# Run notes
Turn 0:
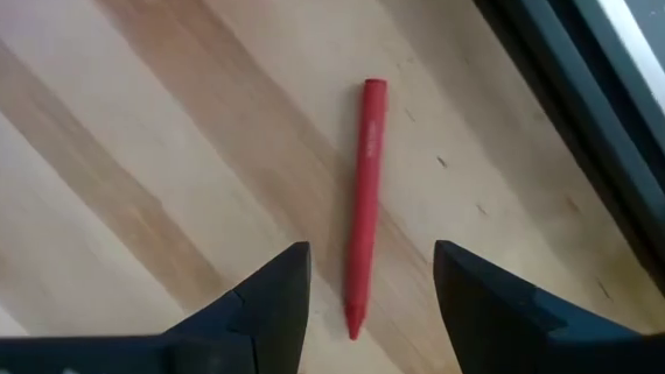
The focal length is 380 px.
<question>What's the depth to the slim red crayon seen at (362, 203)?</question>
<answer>12.5 cm.</answer>
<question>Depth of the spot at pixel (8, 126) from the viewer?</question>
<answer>11.5 cm.</answer>
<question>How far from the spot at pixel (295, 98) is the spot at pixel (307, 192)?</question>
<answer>3.1 cm.</answer>
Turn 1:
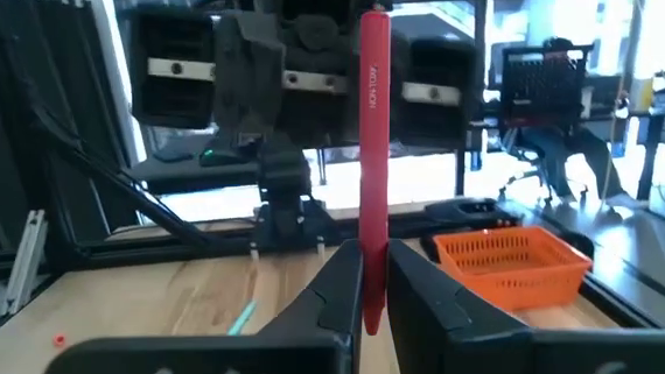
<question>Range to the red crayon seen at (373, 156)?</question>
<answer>10.2 cm.</answer>
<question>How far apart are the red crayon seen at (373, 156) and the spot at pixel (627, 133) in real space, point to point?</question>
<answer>382.1 cm.</answer>
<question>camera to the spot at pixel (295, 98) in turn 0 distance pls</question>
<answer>12.1 cm.</answer>
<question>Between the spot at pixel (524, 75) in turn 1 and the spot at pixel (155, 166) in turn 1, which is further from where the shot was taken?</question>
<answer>The spot at pixel (524, 75) in turn 1.</answer>
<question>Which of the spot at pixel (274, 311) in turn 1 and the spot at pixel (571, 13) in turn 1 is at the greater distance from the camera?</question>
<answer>The spot at pixel (571, 13) in turn 1.</answer>
